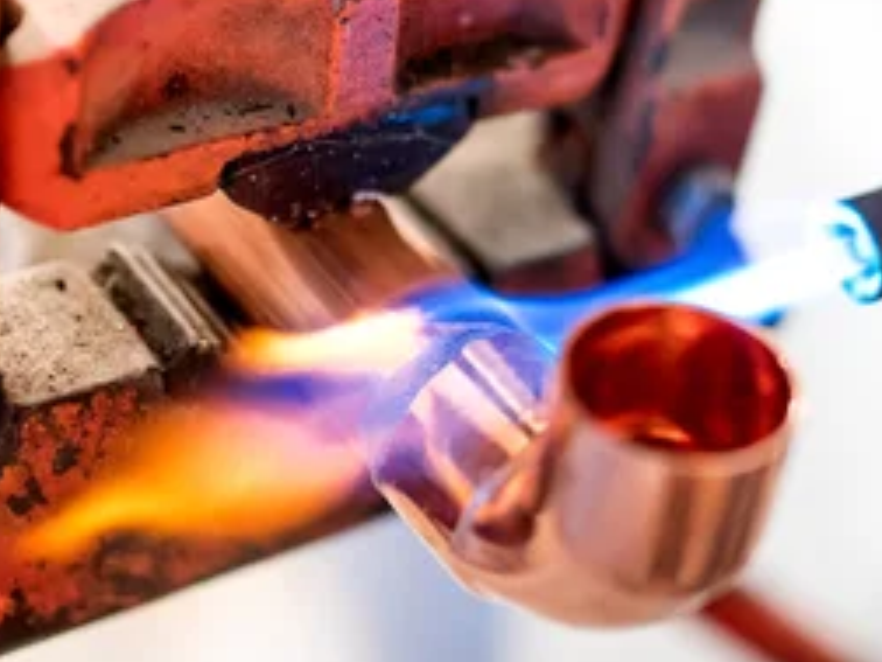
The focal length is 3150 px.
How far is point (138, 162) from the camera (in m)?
0.519
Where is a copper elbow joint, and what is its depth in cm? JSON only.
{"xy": [593, 464], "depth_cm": 46.9}
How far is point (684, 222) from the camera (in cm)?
61.9
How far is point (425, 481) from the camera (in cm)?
51.8
